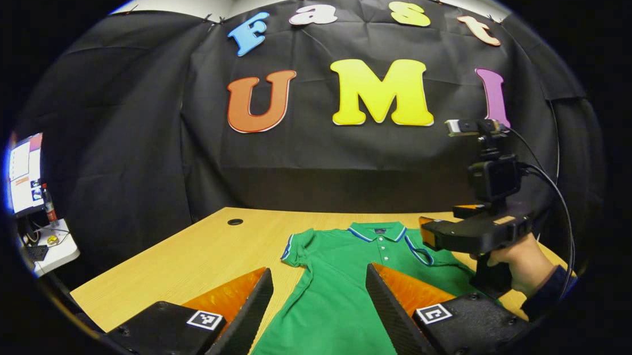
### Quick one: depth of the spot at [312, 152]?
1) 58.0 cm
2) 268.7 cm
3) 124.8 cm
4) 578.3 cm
1

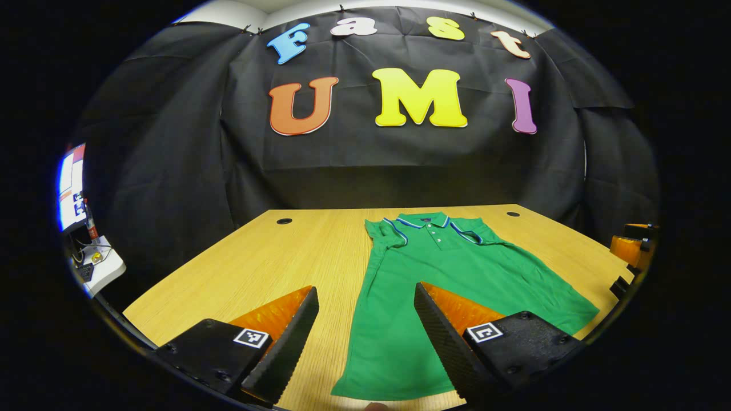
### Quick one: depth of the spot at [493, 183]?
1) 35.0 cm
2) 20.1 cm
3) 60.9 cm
3

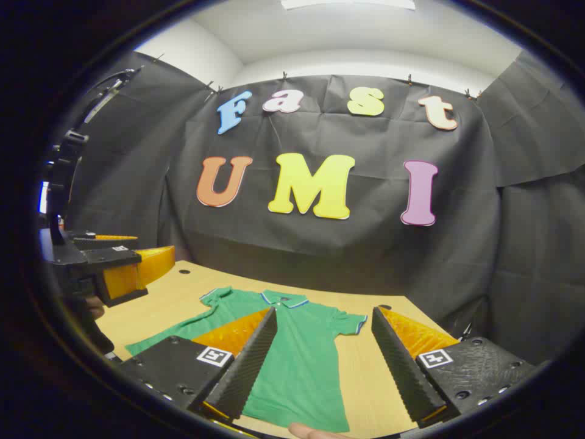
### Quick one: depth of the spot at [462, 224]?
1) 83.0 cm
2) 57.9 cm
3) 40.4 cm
2

